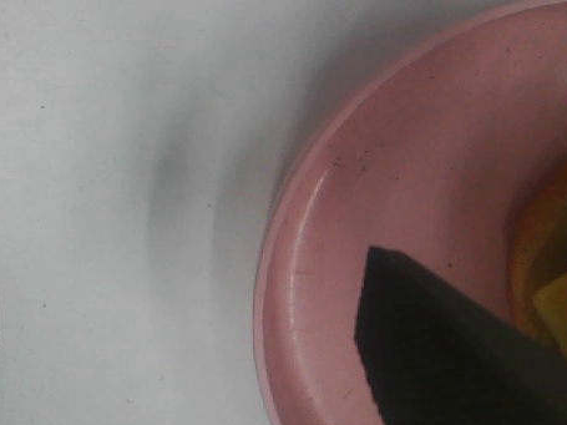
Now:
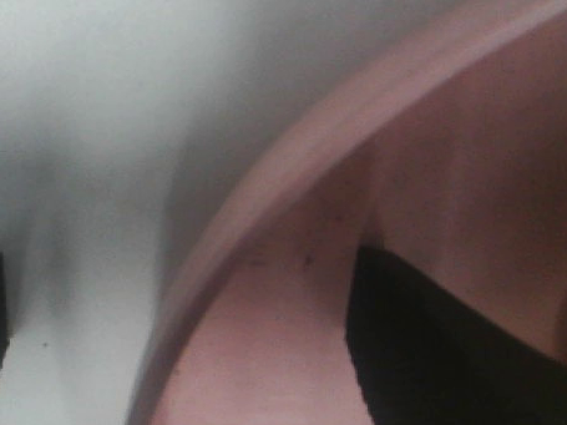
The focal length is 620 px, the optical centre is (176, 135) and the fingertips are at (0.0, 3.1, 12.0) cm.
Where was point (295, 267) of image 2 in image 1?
[356, 171]
